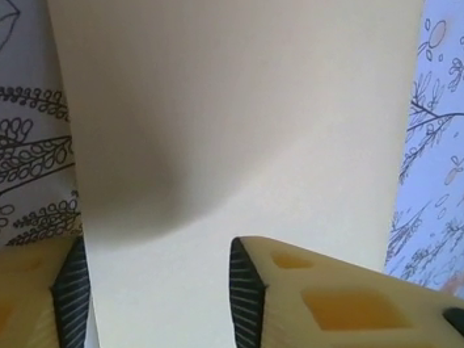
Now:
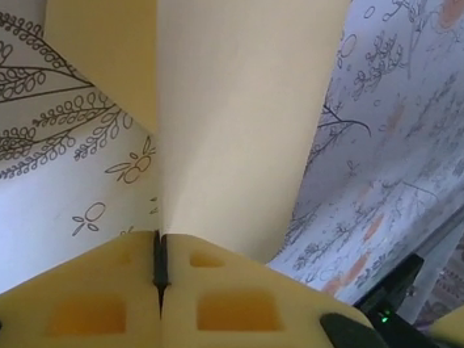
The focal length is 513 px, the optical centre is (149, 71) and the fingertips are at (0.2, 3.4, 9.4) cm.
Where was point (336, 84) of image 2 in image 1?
[427, 79]
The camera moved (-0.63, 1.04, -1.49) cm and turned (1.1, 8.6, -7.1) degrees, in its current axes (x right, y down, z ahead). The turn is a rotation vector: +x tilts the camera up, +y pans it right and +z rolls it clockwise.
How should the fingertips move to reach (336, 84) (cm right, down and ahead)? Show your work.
In image 1: (427, 79)
Lens distortion: small
With the camera's turn undone = (427, 79) rotated by (-1.1, -8.6, 7.1) degrees = (331, 116)
Disparity in y = 116 - 84 = 32 px
Pixels from centre = 116 - 71 = 45 px
Depth = (focal length * move down - pixels from centre * move ahead) / disparity = (513 * 1.04 - 45 * (-1.49)) / 32 = (533.52 - (-67.05)) / 32 = 600.57 / 32 = 18.8 cm
Right of the camera = (x - centre x) * depth / focal length = (336 - 149) * 18.8 / 513 = 6.9 cm
Down from the camera = (y - centre y) * depth / focal length = (84 - 71) * 18.8 / 513 = 0.5 cm
Offset = (right, down, depth) - fingertips = (6.9, 0.5, 18.8) - (0.2, 3.4, 9.4) = (6.7, -2.9, 9.4) cm
Between the fingers? no
